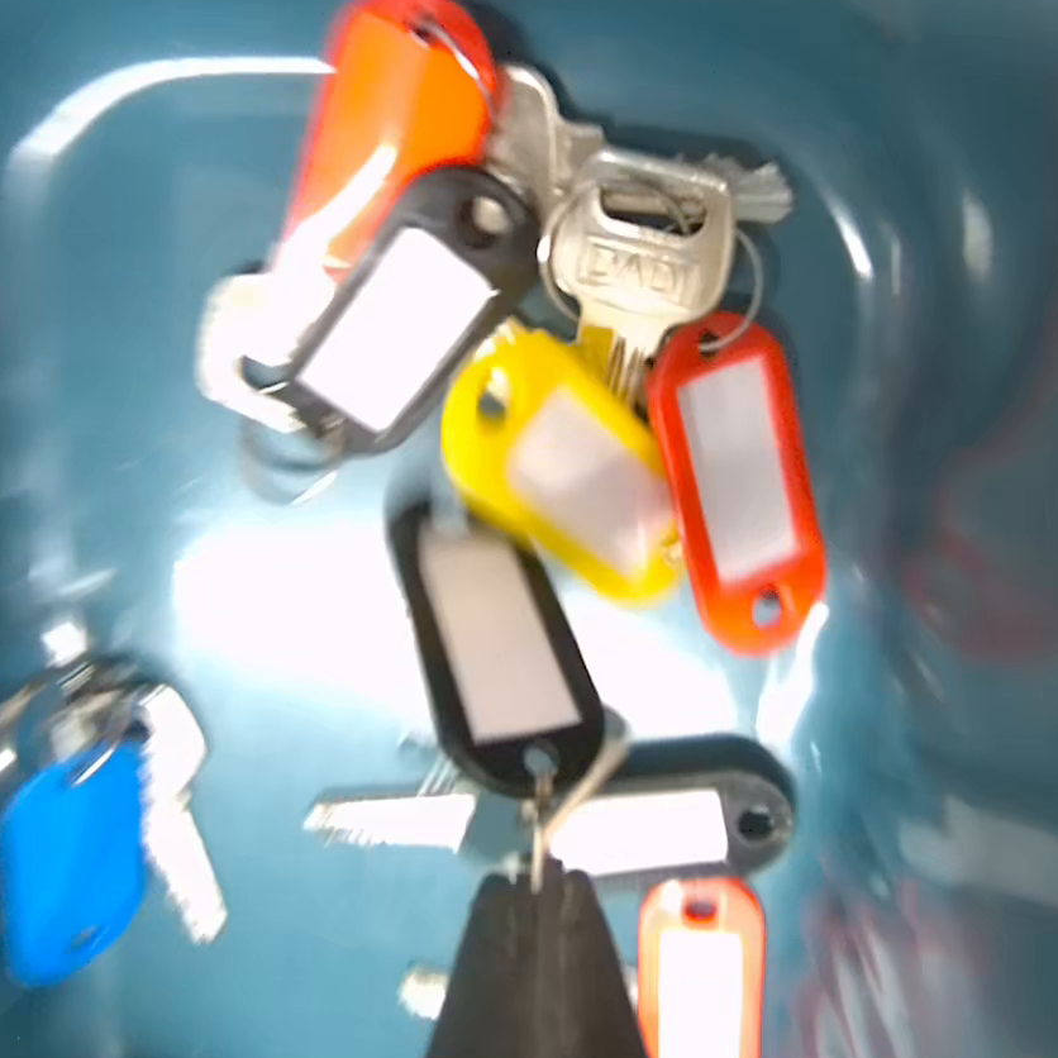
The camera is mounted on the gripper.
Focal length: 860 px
Question: If this photo were rotated a quarter turn clockwise, would the black-tagged key at pixel (x=443, y=276) end up below or above the red-tagged key at pixel (x=721, y=382)?
Answer: Above.

Question: Printing this photo line by line beginning at the top, would the black-tagged key at pixel (x=443, y=276) start printing later than the orange-red tag at pixel (x=704, y=925)?
Answer: No.

Question: When a scanner sweeps this picture from top to bottom, does it reach the black-tagged key at pixel (x=443, y=276) later than the orange-red tag at pixel (x=704, y=925)?
Answer: No.

Question: Would someone who claims the red-tagged key at pixel (x=721, y=382) lies right of the image centre be mistaken?
Answer: No.

Question: From the camera's view, which way should the orange-red tag at pixel (x=704, y=925) not be slid if it is meant to get closer to the black-tagged key at pixel (x=443, y=276) sideways: right or left?
Answer: Right.

